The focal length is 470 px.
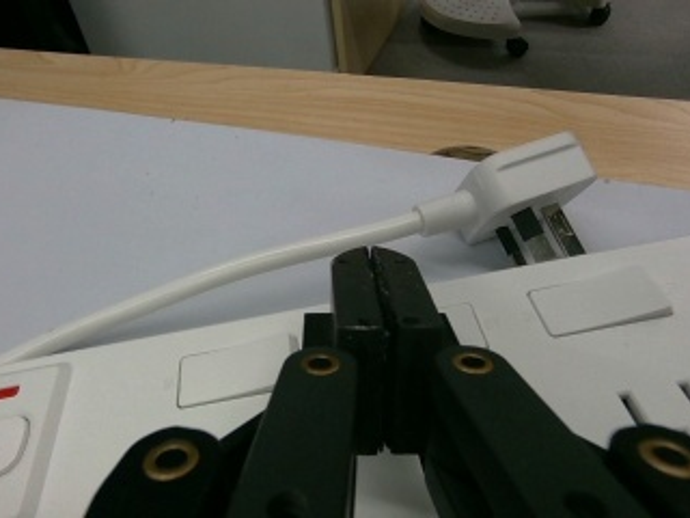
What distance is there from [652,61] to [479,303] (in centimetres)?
167.0

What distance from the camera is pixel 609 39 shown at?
1.515m

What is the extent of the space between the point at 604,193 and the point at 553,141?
0.051 metres

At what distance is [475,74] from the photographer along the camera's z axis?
57.33 inches

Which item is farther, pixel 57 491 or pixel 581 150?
pixel 581 150

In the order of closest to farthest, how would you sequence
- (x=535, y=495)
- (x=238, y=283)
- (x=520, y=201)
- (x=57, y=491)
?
(x=535, y=495), (x=57, y=491), (x=520, y=201), (x=238, y=283)

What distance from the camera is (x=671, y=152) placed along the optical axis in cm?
21.8

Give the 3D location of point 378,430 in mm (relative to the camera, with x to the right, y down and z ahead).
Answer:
(5, 28, 77)

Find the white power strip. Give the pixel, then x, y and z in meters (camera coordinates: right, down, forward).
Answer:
[563, 357], at (0.049, 0.022, 0.106)

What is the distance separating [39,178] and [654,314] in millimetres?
250

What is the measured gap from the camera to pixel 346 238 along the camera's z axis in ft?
0.461

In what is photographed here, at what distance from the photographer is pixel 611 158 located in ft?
0.720

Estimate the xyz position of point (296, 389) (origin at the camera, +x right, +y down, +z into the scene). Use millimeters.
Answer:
(-7, 18, 64)

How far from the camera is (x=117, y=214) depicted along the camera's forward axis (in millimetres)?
195

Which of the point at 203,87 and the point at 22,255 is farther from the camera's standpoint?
the point at 203,87

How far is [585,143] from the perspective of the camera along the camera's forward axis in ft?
0.749

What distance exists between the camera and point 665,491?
0.051m

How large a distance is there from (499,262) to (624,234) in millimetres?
43
